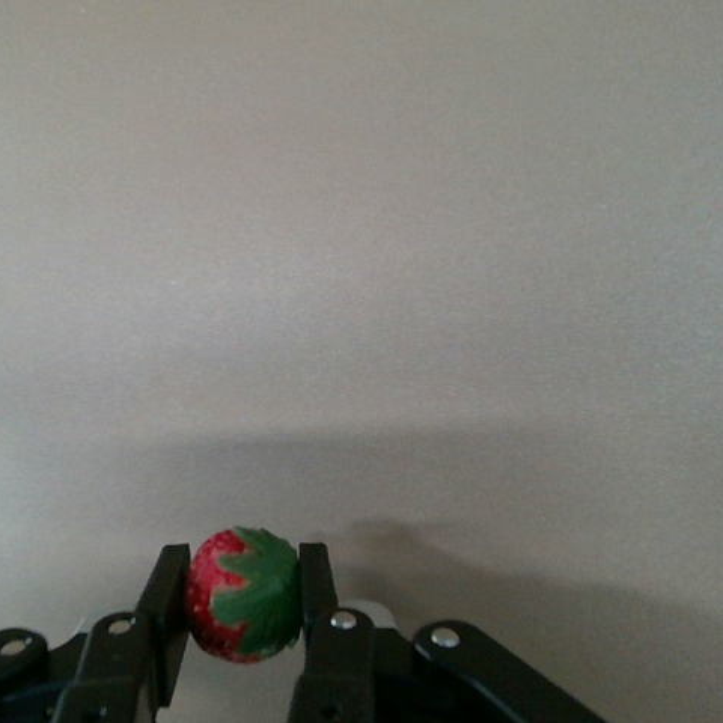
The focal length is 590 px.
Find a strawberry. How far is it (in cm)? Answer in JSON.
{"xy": [246, 595], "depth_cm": 13.8}
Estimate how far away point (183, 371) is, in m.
0.22
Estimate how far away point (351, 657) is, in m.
0.10
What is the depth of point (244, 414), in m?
0.20
